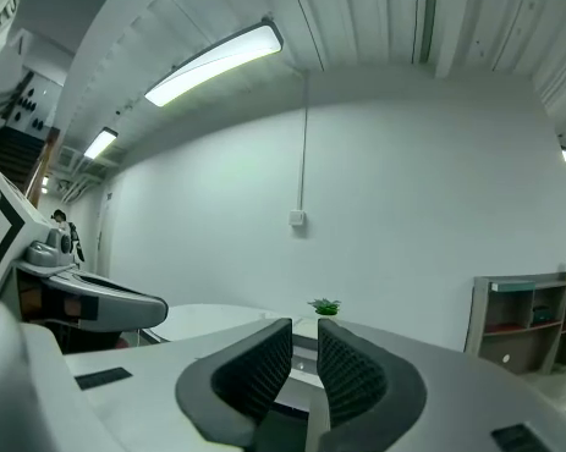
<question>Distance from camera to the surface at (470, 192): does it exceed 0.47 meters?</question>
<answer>Yes</answer>
